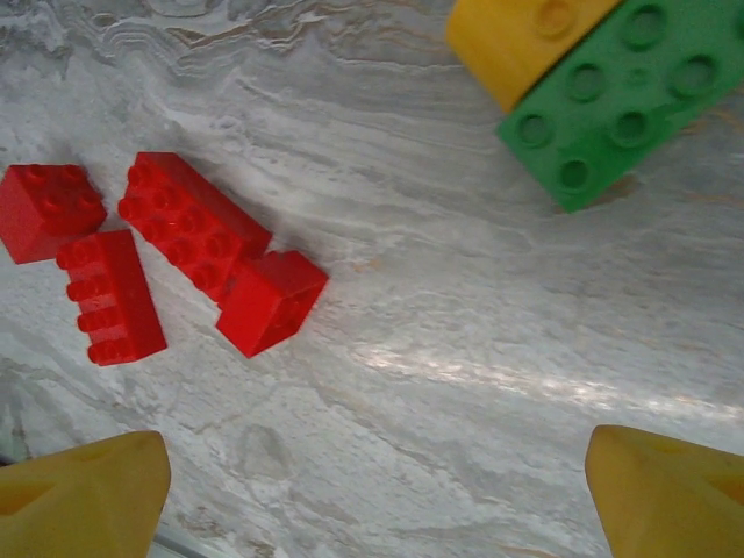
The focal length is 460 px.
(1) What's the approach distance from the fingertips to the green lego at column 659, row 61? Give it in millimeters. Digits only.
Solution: 47
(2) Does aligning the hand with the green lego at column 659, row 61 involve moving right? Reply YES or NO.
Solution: YES
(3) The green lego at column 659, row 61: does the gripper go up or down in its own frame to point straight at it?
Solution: up
